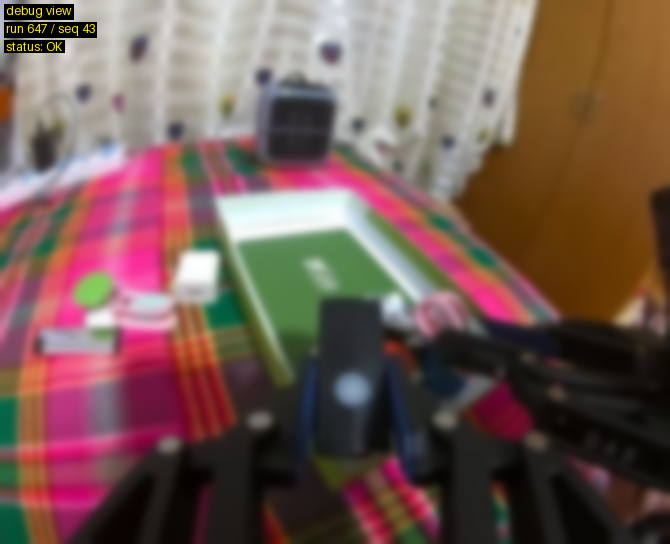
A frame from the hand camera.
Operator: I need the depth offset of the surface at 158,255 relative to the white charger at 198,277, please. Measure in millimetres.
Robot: Just about 38 mm.
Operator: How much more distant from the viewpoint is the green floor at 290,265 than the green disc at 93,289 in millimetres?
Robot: The green floor at 290,265 is farther by 96 mm.
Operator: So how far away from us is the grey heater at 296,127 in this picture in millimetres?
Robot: Estimated at 392 mm.
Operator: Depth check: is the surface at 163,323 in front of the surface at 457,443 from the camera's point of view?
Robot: no
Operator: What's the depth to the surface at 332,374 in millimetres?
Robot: It's 105 mm away.
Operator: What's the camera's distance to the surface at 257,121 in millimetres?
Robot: 381 mm from the camera.
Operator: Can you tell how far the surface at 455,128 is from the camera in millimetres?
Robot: The camera is 845 mm from the surface at 455,128.
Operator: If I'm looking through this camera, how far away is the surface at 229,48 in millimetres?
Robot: Depth: 516 mm.
